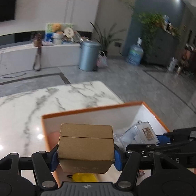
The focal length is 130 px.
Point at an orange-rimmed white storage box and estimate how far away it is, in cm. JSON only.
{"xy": [93, 111], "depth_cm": 31.2}
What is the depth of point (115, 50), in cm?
227.1
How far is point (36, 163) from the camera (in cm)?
8.2
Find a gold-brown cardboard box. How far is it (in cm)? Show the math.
Position in the image: (85, 145)
Endpoints: (58, 149), (114, 149)
Size in the image = 114 − 58 = 56 px
Actual size ≈ 5.6 cm
Depth = focal length × actual size ÷ size in the image = 130 × 5.6 ÷ 56 = 13.0 cm
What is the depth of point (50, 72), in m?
1.54
